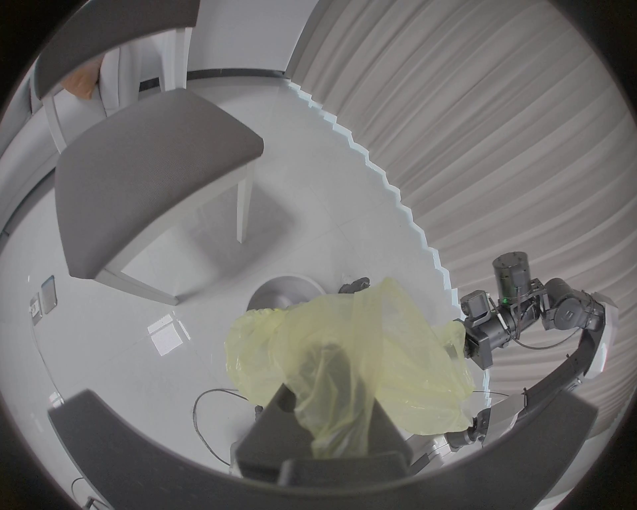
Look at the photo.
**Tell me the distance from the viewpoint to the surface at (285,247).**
Approximately 71.1 centimetres

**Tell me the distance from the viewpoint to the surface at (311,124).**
Approximately 114.4 centimetres

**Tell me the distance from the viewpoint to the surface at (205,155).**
Approximately 21.7 centimetres

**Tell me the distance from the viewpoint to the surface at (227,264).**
Approximately 59.0 centimetres

